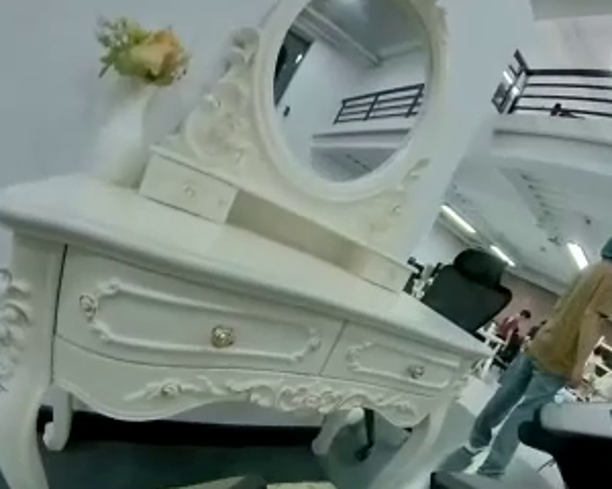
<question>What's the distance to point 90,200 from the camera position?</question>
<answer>approximately 37.7 centimetres</answer>
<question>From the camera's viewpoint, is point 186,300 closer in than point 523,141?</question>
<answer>yes</answer>
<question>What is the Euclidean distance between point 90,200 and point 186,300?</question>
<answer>approximately 19.1 centimetres</answer>
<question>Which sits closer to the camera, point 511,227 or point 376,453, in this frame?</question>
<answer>point 376,453</answer>
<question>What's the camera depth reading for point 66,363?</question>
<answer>approximately 31.4 centimetres</answer>
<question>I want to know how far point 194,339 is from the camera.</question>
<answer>approximately 36.4 centimetres</answer>
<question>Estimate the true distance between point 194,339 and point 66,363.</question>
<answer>approximately 16.6 centimetres</answer>
